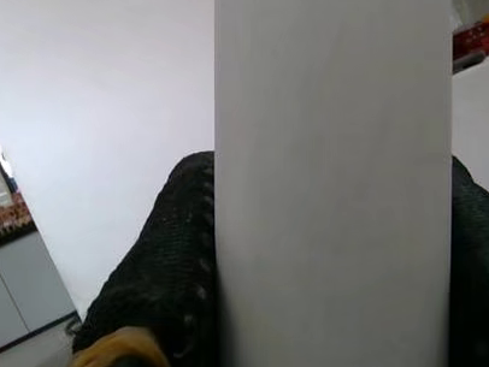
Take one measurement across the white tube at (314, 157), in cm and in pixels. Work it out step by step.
Actual size ≈ 3.0 cm
Endpoints: (216, 157), (449, 157)
Apparent size = 449 − 216 = 233 px
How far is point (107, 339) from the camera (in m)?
0.060
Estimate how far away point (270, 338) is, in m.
0.060
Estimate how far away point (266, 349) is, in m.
0.061
